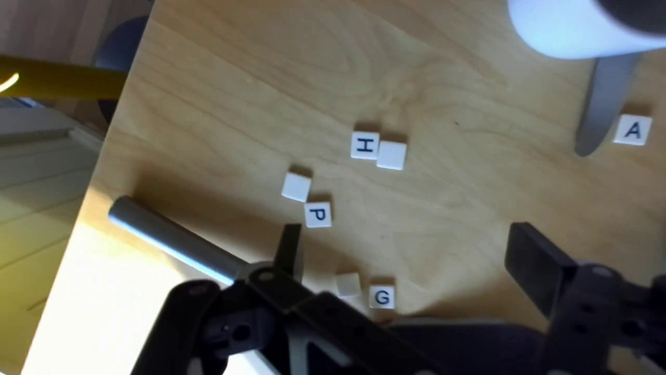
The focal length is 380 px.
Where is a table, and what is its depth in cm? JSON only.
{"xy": [468, 171], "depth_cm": 26.6}
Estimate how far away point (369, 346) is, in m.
0.079
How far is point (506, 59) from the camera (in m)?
0.245
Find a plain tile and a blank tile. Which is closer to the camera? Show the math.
Plain tile: at (391, 155), depth ~ 26.6 cm
Blank tile: at (348, 285), depth ~ 29.3 cm
Depths: 26.6 < 29.3
Answer: plain tile
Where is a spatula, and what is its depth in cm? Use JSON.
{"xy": [176, 240], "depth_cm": 27.3}
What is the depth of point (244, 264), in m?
0.276
